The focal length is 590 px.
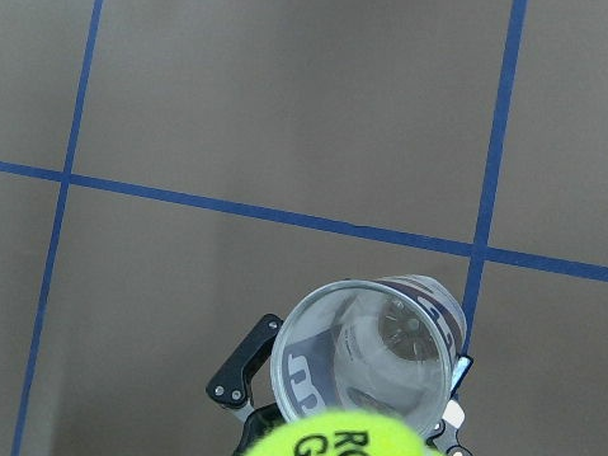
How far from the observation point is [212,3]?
1.763 feet

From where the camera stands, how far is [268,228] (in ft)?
1.645

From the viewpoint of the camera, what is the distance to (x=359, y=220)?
47.2 centimetres

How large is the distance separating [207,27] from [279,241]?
0.212 m

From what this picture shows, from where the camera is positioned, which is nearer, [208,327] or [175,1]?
[208,327]

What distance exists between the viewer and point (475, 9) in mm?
451

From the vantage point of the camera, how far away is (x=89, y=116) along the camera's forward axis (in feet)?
1.906

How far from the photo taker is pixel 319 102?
492mm

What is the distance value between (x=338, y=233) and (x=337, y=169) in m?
0.052

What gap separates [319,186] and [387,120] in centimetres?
7.7

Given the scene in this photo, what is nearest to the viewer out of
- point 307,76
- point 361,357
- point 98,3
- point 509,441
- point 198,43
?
point 361,357

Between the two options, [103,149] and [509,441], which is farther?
[103,149]

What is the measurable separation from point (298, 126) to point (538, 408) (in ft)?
0.936

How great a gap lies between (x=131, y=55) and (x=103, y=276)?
0.708 feet

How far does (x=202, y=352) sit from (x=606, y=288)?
1.065ft

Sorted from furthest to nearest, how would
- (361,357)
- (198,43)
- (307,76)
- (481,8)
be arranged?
(198,43) → (307,76) → (481,8) → (361,357)

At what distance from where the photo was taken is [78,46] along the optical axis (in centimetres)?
59.2

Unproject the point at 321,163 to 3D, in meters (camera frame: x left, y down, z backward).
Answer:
(-0.015, -0.054, -0.488)

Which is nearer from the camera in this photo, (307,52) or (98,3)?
(307,52)

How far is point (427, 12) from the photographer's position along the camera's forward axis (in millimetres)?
464

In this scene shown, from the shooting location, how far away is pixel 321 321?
0.977 ft

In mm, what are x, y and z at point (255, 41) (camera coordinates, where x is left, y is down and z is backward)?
(43, -165, -518)

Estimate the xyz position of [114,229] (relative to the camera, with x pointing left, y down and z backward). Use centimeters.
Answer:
(18.2, 0.1, -56.0)
